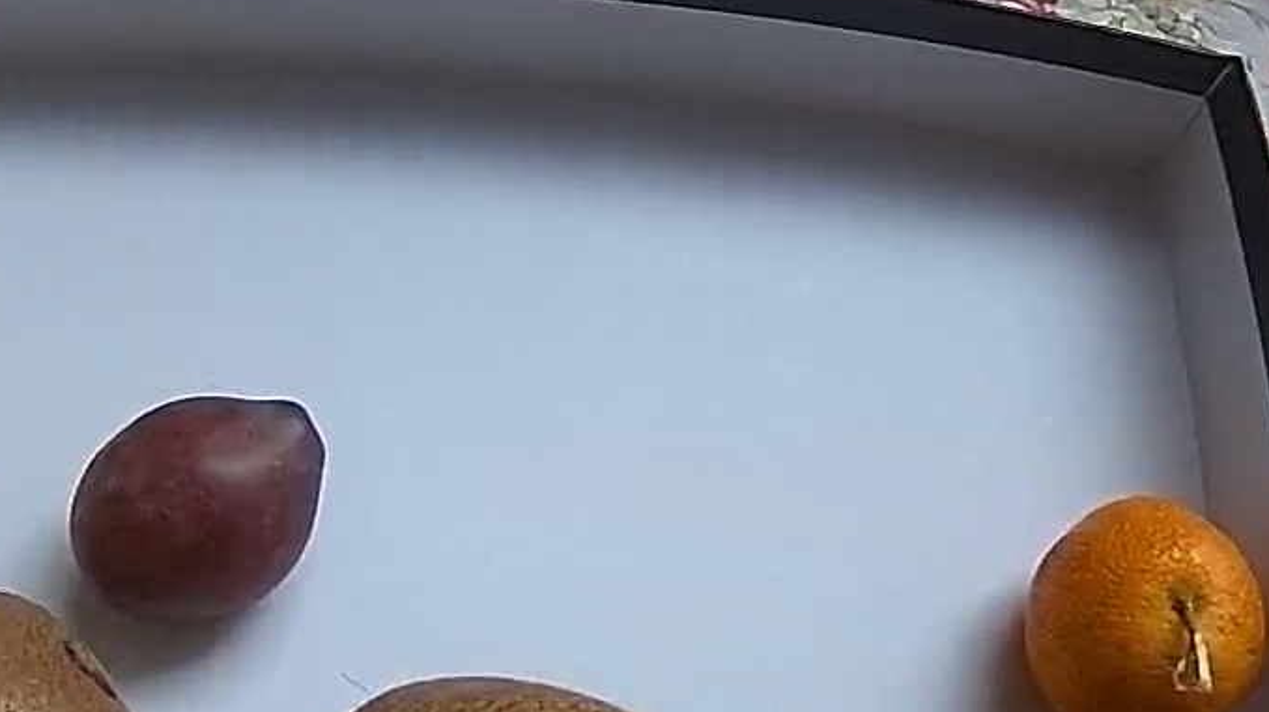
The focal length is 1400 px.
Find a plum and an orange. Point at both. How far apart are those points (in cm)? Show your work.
Plum: at (197, 511), depth ≈ 20.8 cm
Orange: at (1142, 619), depth ≈ 20.8 cm
Offset in the image plane ≈ 14.9 cm
Depth offset = 20.8 − 20.8 = 0.0 cm
Total distance = √(offset in the image plane² + depth offset²) = √(14.9² + 0.0²) = 14.9 cm
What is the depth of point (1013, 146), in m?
0.272
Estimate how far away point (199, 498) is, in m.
0.208
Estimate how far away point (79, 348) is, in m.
0.246
